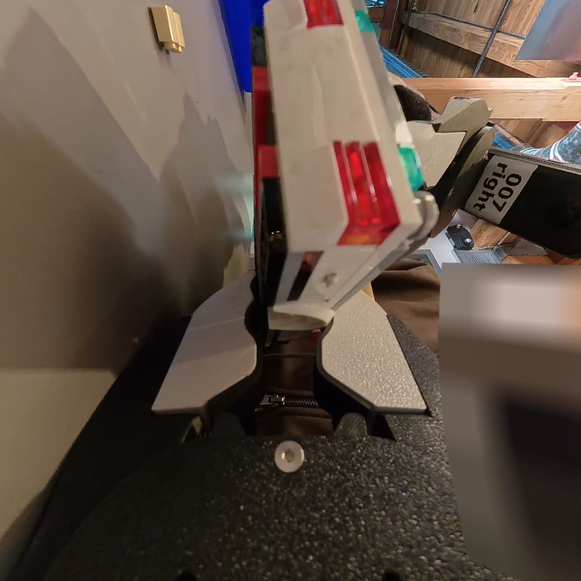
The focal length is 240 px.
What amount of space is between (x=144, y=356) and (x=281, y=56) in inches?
3.35

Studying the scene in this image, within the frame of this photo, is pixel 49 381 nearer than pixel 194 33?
Yes

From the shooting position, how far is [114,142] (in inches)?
2.85

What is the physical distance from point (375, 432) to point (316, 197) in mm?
61

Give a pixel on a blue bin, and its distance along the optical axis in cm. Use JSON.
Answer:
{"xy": [235, 37], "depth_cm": 26.0}

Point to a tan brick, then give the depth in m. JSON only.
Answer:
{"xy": [168, 28], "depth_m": 0.097}

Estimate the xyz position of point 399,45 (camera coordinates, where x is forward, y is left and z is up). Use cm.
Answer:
(426.0, -190.6, 427.6)

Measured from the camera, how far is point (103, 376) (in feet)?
0.215

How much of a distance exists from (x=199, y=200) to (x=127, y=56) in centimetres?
7.0

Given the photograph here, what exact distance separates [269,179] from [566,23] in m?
2.588

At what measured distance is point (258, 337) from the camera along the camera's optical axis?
0.105 meters

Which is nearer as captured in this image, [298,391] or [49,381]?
[49,381]

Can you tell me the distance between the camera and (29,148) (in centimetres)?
4.8

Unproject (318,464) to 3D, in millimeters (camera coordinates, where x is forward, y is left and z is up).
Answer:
(49, -6, -35)

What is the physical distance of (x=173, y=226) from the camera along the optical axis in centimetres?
10.9

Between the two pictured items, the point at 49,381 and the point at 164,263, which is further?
the point at 164,263

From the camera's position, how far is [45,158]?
5.1 centimetres

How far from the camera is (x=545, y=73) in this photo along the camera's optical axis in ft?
6.585

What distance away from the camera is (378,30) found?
4424 mm

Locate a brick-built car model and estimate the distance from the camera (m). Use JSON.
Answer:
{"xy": [320, 132], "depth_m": 0.042}
